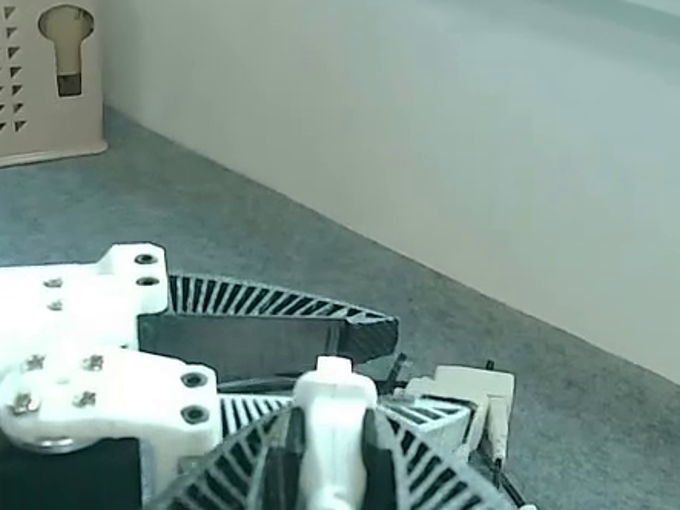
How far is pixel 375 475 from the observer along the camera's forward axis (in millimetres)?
114

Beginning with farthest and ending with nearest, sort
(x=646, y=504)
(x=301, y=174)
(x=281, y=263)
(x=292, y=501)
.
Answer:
(x=301, y=174) > (x=281, y=263) > (x=646, y=504) > (x=292, y=501)

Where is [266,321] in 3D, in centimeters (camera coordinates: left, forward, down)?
(1.9, 17.9, 1.7)

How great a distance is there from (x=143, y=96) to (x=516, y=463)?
583mm

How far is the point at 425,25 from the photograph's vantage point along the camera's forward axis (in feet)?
1.840

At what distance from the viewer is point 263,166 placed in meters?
0.717

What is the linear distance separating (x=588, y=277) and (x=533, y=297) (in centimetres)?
5.0

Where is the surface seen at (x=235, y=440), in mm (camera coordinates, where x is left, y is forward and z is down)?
(17, 114, 31)

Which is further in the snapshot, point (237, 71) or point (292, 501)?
point (237, 71)

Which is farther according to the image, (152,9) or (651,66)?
(152,9)

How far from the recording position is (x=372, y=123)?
2.042 feet

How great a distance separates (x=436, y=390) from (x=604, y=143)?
0.791 ft

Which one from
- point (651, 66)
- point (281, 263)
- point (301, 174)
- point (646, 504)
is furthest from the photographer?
point (301, 174)

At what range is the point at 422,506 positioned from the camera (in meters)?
0.098

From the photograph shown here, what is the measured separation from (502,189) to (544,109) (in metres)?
0.072

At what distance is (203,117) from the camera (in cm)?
74.5

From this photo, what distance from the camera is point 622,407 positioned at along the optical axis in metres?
0.473

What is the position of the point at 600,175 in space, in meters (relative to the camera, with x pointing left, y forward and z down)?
(-0.196, 0.515, -0.060)

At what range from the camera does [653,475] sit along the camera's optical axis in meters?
0.419

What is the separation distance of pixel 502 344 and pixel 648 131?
18.5cm

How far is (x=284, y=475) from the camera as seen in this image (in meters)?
0.114

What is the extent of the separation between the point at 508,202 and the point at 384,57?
0.161 metres

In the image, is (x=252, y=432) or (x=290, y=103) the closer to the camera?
(x=252, y=432)
